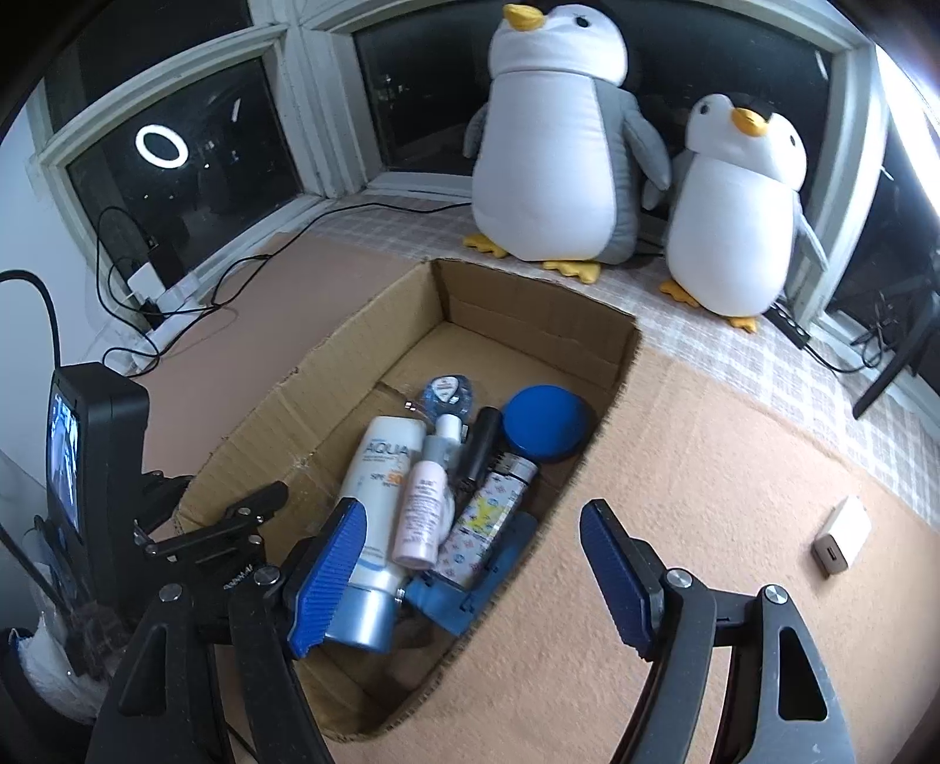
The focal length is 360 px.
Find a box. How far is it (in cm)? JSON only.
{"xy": [514, 332], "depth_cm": 26.7}
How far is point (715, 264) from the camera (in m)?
0.24
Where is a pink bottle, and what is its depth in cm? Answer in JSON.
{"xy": [419, 534], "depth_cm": 16.2}
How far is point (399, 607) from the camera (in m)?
0.16
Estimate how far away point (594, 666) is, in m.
0.15
